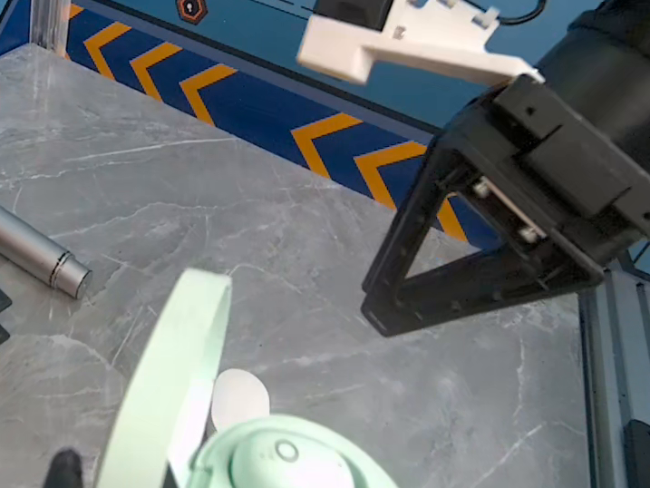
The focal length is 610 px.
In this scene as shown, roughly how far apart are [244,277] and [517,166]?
36.3 centimetres

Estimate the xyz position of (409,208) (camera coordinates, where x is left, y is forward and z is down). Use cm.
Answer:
(-3.0, 27.4, -1.5)

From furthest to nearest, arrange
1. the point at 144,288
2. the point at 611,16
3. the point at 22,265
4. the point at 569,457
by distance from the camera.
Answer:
the point at 569,457
the point at 144,288
the point at 22,265
the point at 611,16

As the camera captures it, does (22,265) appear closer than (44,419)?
No

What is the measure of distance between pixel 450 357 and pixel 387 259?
1.143 ft

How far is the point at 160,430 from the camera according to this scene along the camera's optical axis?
84 millimetres

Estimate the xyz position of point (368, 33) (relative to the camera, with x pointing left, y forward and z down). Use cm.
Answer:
(-1.8, 27.2, -8.4)

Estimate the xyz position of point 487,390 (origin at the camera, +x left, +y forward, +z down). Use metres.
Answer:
(-0.118, 0.599, 0.106)

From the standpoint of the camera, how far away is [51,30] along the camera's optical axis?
2.630 ft

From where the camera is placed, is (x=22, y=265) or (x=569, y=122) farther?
(x=22, y=265)

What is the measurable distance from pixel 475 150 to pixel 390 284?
0.205 feet

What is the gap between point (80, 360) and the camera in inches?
17.78

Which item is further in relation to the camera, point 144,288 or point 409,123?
point 409,123

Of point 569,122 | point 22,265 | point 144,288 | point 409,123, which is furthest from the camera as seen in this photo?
point 409,123

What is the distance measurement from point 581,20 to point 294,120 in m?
0.55

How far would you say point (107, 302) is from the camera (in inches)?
19.70

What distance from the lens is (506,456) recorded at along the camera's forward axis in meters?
0.56

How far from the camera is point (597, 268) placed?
25.6 cm

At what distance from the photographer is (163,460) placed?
0.08 metres

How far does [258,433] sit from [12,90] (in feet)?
2.26

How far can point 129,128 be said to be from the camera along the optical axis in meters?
0.70

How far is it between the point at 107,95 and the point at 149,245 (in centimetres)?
26.5

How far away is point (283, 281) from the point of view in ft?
1.98
